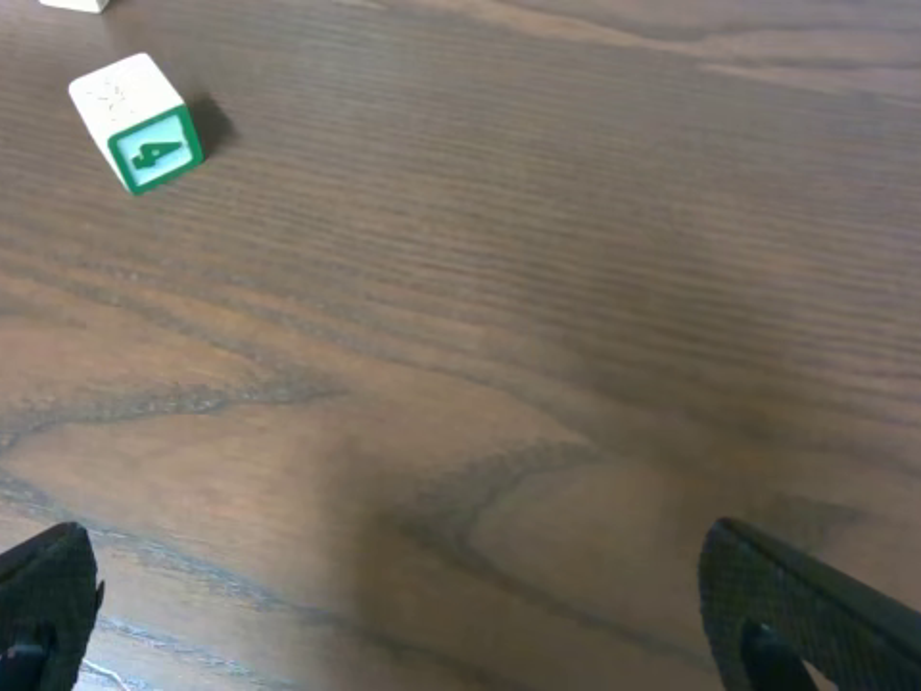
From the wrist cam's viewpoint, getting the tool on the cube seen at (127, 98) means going up.
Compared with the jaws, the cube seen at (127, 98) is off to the left.
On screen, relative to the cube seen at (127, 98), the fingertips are lower.
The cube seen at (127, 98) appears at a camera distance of 8.2 inches.
